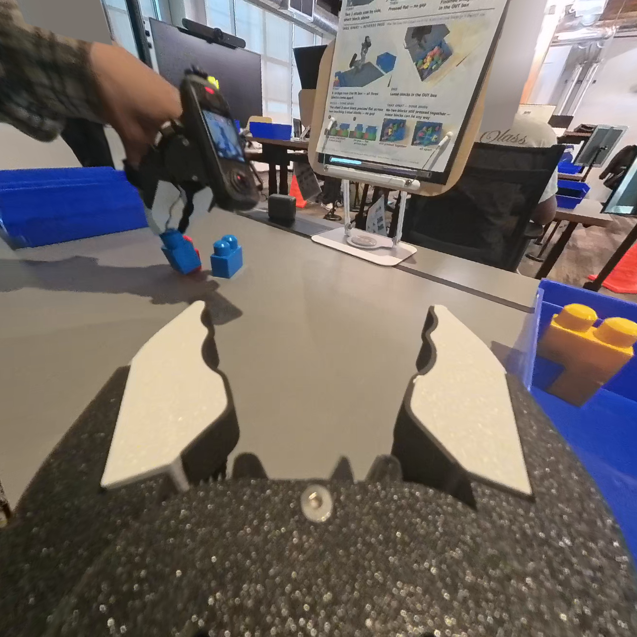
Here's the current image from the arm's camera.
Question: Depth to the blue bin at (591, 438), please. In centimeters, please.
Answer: about 25.6 centimeters

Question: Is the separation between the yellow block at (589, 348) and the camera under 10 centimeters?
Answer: no

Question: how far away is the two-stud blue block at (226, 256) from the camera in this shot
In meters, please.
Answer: about 0.446 meters

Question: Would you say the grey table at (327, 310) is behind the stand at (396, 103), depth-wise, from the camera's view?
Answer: no

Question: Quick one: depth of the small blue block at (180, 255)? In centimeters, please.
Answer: about 37.2 centimeters

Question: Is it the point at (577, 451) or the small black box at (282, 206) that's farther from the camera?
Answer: the small black box at (282, 206)

